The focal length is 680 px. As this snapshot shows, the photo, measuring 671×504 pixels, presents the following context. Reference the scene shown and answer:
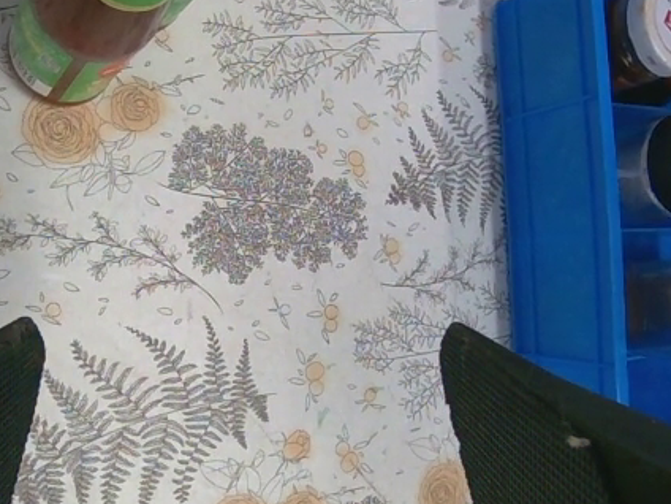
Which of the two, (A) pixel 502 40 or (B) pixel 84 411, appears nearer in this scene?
(B) pixel 84 411

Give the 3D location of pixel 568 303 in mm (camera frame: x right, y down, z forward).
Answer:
(144, 32, 448)

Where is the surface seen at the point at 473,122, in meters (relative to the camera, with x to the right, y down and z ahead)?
(0.093, -0.089, 0.482)

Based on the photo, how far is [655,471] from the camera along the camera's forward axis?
3.08 inches

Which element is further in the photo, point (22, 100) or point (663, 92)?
point (663, 92)

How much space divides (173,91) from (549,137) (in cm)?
24.4

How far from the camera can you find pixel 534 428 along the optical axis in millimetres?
108

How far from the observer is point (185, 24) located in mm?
370

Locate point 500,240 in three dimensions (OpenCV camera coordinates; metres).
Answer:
(0.112, -0.008, 0.490)

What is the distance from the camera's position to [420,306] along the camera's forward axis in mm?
449

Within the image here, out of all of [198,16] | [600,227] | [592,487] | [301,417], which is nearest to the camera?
[592,487]

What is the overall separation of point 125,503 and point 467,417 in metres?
0.263

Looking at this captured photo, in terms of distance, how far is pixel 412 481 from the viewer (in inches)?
17.32

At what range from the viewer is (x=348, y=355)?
1.373 ft

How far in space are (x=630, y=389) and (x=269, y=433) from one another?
305 mm

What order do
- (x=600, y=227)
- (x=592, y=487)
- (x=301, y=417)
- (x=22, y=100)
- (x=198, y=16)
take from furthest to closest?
(x=600, y=227), (x=301, y=417), (x=198, y=16), (x=22, y=100), (x=592, y=487)

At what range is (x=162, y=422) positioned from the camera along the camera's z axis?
0.353m

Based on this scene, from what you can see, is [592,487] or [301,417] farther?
[301,417]

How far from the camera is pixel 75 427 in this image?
329 millimetres

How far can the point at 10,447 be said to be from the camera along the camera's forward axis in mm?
121

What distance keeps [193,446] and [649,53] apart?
1.147 feet

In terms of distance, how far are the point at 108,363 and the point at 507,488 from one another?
26.5 centimetres

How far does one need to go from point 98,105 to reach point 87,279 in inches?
3.58
